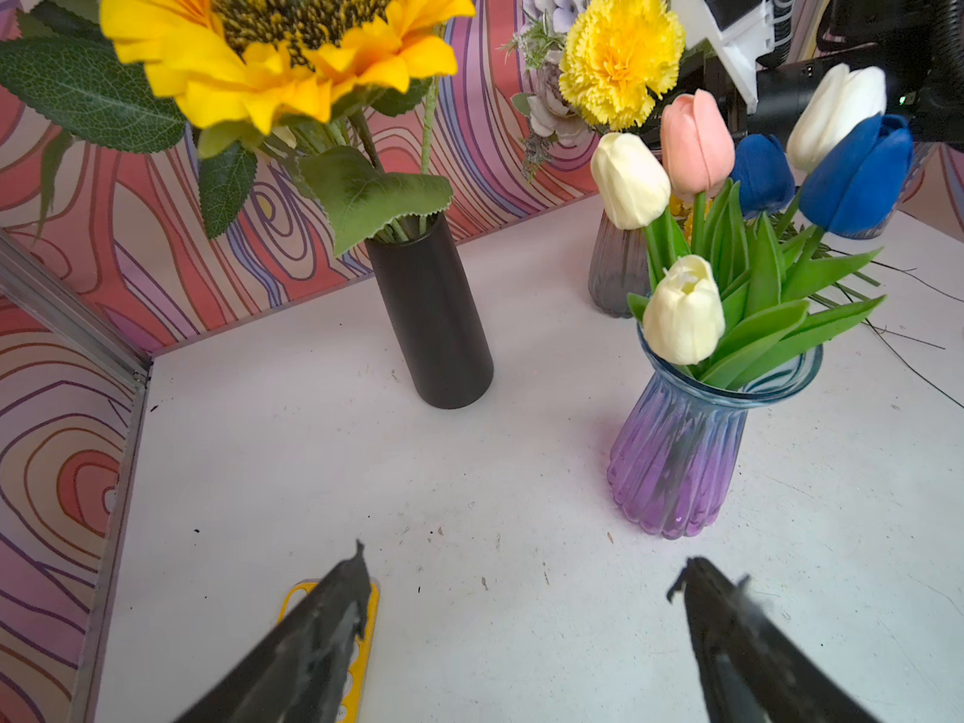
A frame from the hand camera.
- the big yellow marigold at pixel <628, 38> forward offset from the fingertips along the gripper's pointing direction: 7.8 in
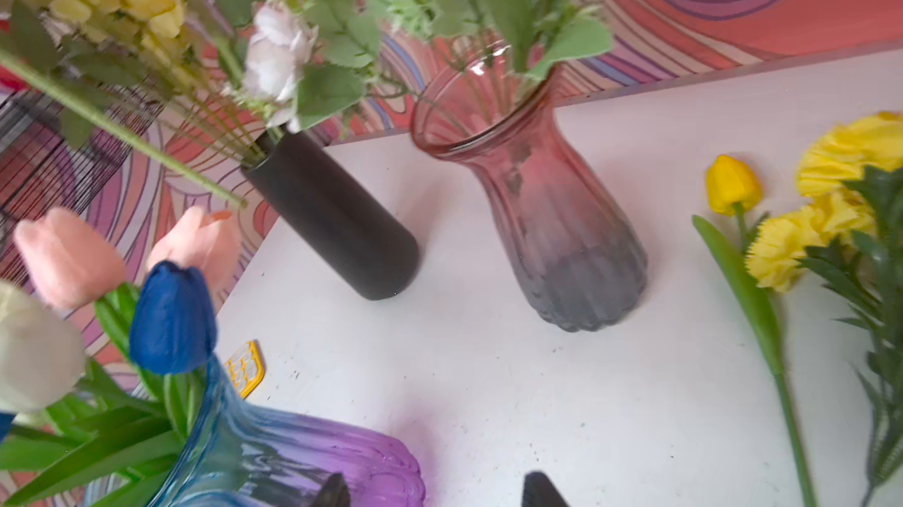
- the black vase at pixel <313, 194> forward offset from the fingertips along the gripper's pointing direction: 13.7 in
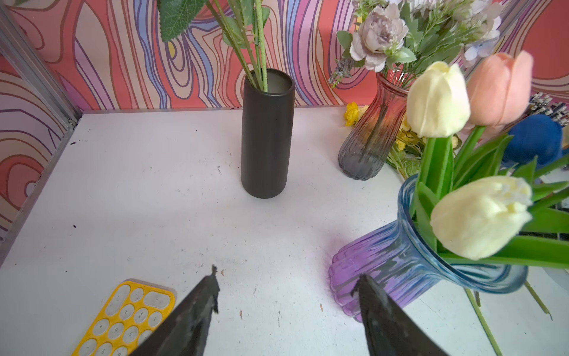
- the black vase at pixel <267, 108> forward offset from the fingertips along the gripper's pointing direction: 8.3 in
